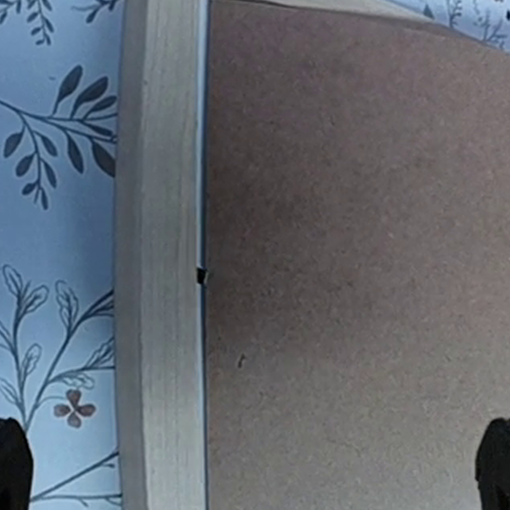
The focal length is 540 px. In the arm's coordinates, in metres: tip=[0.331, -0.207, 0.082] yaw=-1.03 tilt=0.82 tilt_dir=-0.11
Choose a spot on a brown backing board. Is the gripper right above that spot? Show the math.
Brown backing board: pixel (461, 233)
Going straight down, the gripper lands at: (144, 399)
Offset right in the picture ≈ 0.112 m
Offset up in the picture ≈ 0.049 m
Picture right, in the arm's axes = (cos(yaw), sin(yaw)) = (cos(-1.03), sin(-1.03)) = (0.515, -0.857)
Picture up, in the arm's axes = (-sin(yaw), cos(yaw)) = (0.857, 0.515)
Move = offset right * picture right + offset up * picture up = 0.112 * (0.515, -0.857) + 0.049 * (0.857, 0.515) = (0.100, -0.071) m
Goal = tip + move = (0.331, -0.207) + (0.100, -0.071) = (0.431, -0.278) m
Distance to move = sqrt(0.100^2 + (-0.071)^2) = 0.123 m
Lined up (within 0.02 m)? 0.123 >= 0.02, so no
